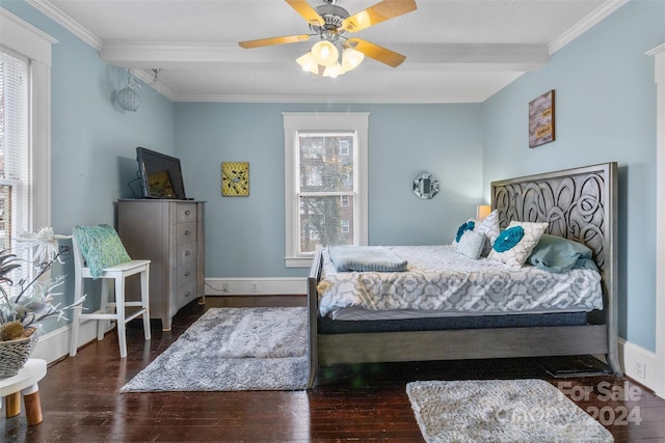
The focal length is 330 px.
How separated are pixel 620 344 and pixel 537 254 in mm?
807

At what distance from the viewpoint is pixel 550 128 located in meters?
3.03

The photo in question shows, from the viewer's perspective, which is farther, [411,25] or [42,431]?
[411,25]

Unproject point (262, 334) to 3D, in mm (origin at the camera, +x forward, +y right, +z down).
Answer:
(2982, -627, 1012)

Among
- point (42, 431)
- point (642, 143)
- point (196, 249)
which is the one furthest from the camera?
point (196, 249)

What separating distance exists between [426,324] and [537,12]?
242 centimetres

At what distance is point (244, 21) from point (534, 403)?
128 inches

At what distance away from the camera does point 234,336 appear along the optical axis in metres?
2.93

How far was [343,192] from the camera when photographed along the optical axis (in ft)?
14.4

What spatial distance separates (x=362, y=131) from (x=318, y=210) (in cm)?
117

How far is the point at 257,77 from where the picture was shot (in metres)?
3.63

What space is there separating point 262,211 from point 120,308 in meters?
2.09

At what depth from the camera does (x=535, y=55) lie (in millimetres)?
3008

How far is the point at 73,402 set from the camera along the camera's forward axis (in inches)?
79.0

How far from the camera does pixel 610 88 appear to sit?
240cm

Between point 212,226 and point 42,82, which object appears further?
point 212,226

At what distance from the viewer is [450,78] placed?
146 inches

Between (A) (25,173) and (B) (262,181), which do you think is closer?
(A) (25,173)

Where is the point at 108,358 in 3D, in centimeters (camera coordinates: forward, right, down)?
(259, -174, 106)

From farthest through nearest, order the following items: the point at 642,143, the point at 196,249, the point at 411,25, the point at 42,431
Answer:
the point at 196,249
the point at 411,25
the point at 642,143
the point at 42,431

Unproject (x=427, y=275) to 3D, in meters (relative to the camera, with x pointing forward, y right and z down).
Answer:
(2.21, 0.63, 0.36)

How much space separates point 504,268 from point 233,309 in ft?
9.16

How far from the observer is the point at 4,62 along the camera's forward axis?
84.8 inches
